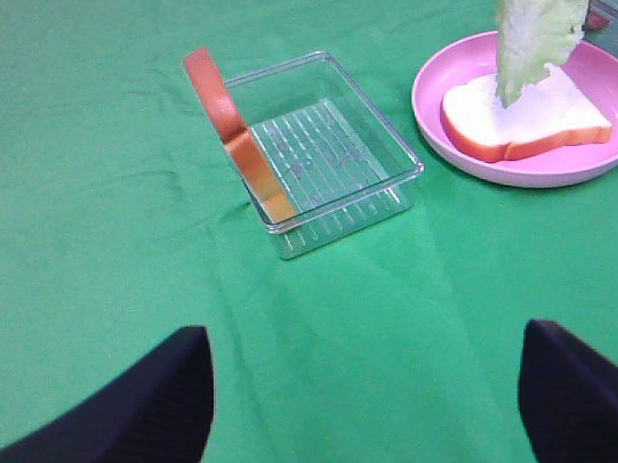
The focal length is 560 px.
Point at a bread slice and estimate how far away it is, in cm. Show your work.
Location: (552, 116)
Endpoints: (444, 128), (588, 100)
Apparent span = sqrt((588 - 444)**2 + (128 - 100)**2) = 147 px
Real span ~ 13.1 cm
Depth = focal length * real span / apparent span = 560 * 13.1 / 147 = 49.9 cm
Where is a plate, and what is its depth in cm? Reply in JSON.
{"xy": [598, 73], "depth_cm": 55.0}
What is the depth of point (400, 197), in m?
0.459
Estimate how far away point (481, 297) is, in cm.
41.4
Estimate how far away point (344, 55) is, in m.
0.630
